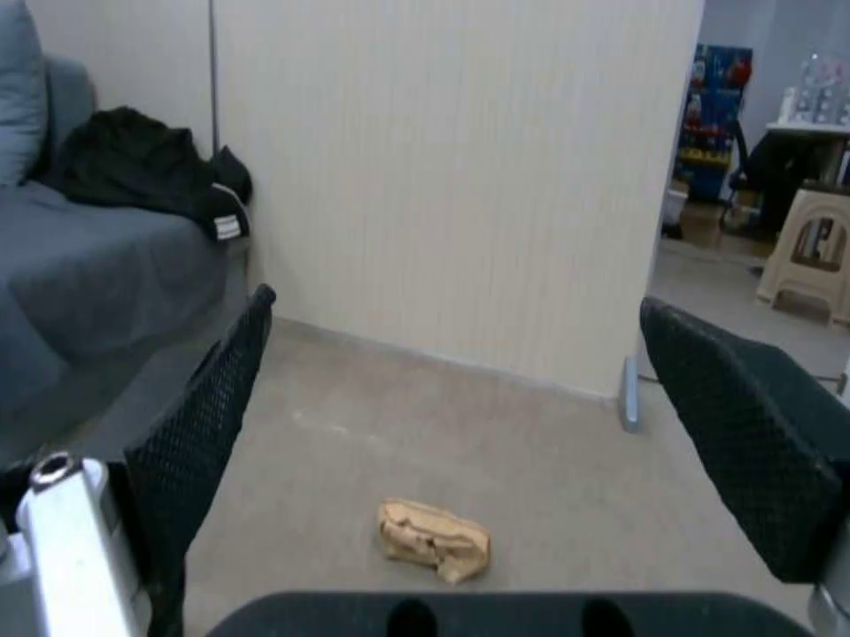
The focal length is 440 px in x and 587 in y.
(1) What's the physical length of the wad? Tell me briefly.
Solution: It's about 184 millimeters long.
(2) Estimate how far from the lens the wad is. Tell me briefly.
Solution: Close to 674 millimeters.
